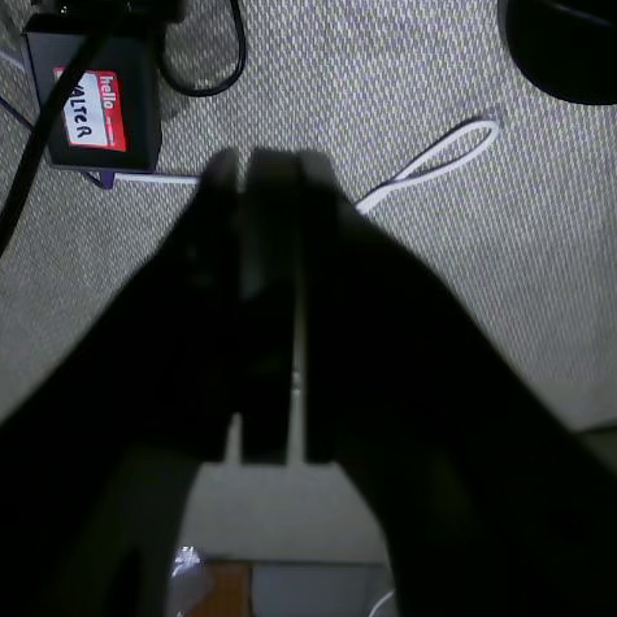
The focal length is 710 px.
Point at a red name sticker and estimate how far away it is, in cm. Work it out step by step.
Pixel: (91, 112)
Endpoints: (87, 72), (97, 147)
Apparent span = sqrt((97 - 87)**2 + (147 - 72)**2) = 76 px
Physical span ~ 6.4 cm
Distance from the camera = focal length * physical span / apparent span = 710 * 6.4 / 76 = 59.8 cm
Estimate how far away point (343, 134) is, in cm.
71.4
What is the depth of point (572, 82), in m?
0.643
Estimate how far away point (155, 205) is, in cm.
79.0
